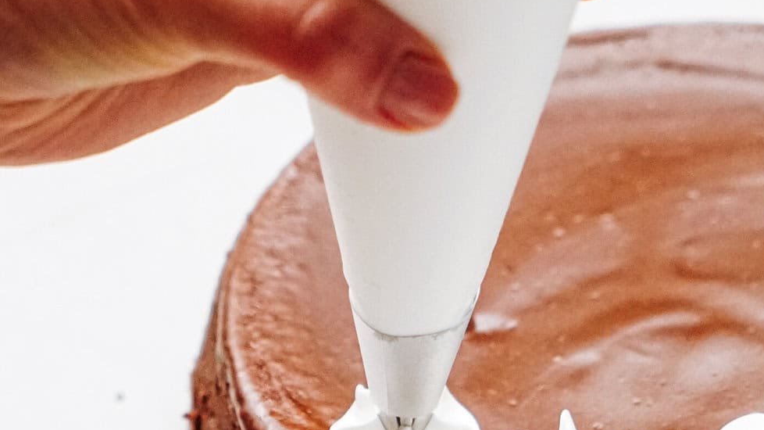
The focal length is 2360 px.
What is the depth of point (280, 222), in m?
0.577
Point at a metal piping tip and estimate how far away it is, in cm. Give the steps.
Position in the image: (408, 370)
Edges: (383, 421), (473, 300)
Size in pixels = sqrt((473 - 383)^2 + (421 - 300)^2) = 151 px
Actual size ≈ 2.8 cm
Depth = focal length * actual size / size in pixels = 2360 * 2.8 / 151 = 43.8 cm
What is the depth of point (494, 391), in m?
0.532
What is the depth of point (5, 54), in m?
0.397
